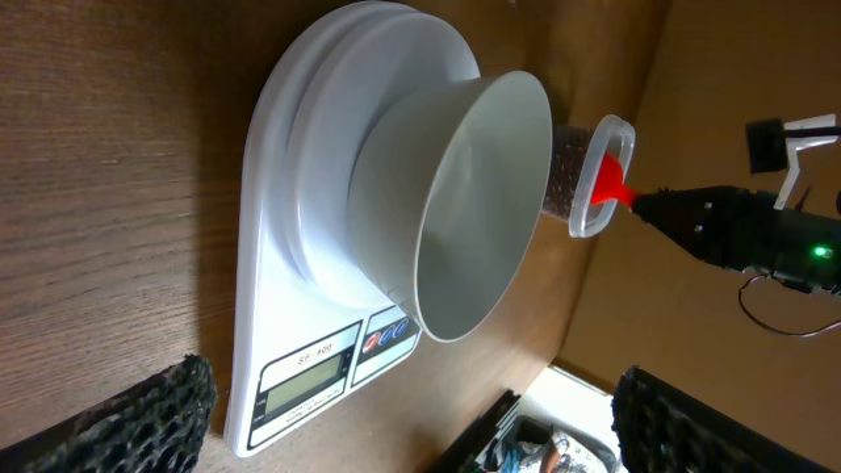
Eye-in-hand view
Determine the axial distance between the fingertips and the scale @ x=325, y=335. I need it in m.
0.105 m
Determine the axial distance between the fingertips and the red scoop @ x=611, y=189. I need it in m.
0.344 m
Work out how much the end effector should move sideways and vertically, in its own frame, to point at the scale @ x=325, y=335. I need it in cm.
4.9 cm to the left; 7.1 cm down
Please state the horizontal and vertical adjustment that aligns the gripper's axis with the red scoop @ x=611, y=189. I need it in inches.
7.7 in to the right; 3.0 in down
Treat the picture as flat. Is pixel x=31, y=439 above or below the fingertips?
below
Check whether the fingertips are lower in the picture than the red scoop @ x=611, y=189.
yes
